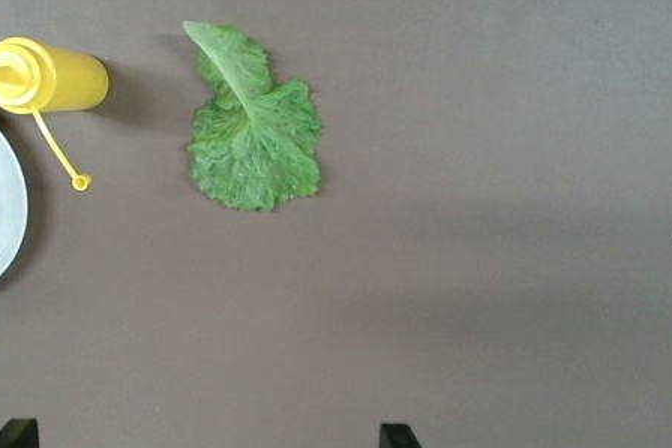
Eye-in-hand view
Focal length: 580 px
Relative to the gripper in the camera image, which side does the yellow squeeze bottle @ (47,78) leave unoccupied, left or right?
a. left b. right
b. right
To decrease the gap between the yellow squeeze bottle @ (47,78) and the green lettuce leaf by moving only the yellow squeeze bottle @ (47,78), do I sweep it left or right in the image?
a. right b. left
a. right
